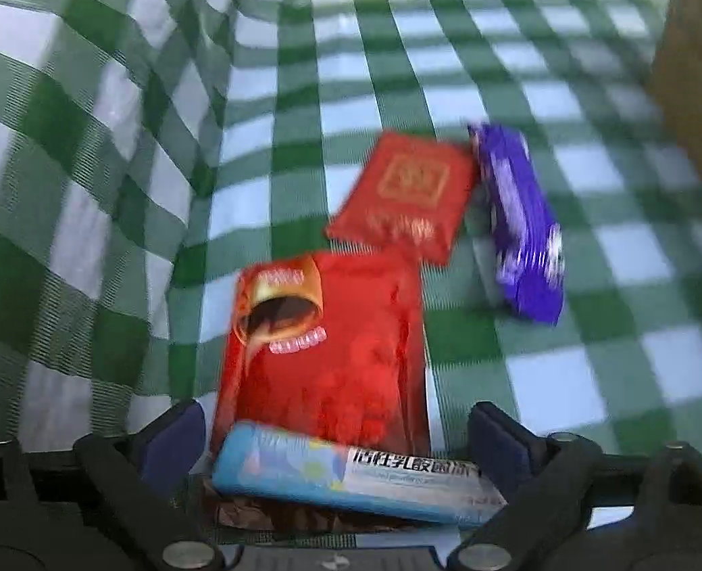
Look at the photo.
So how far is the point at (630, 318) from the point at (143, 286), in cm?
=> 19 cm.
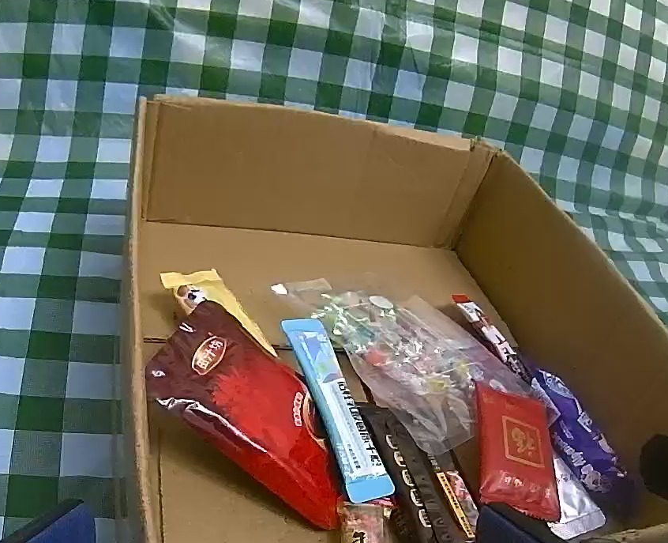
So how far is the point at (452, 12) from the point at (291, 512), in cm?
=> 57 cm.
